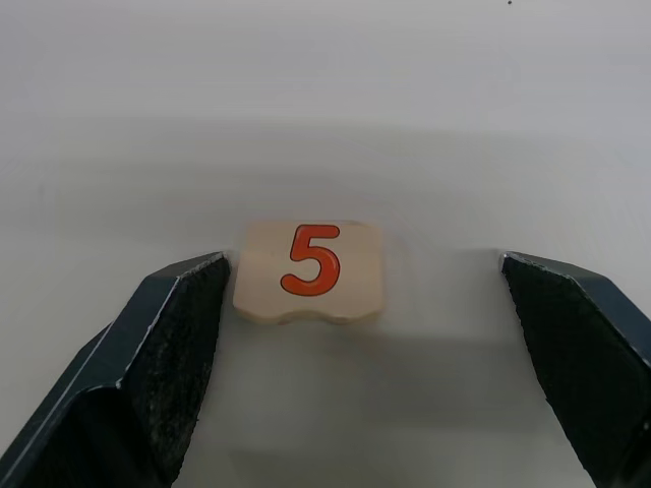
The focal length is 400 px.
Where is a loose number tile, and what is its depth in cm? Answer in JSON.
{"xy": [310, 268], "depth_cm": 9.8}
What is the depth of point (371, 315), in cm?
9.4
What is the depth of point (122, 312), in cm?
6.5
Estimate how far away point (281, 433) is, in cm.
8.1
